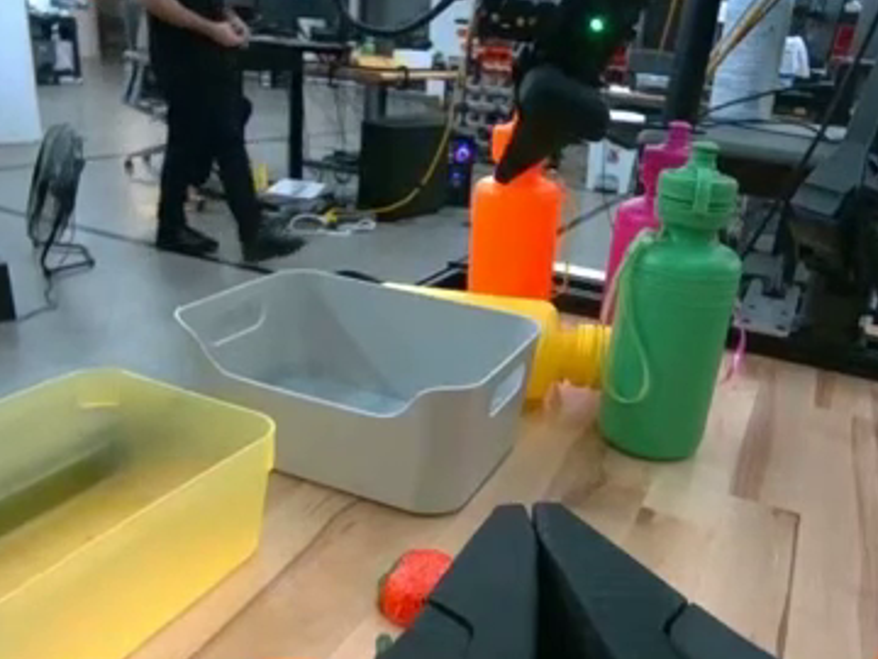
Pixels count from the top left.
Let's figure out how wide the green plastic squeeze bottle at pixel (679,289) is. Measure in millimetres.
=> 69 millimetres, roughly.
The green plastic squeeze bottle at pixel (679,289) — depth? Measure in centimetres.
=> Roughly 46.7 centimetres.
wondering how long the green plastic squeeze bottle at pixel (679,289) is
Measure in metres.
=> It's about 0.194 metres long.
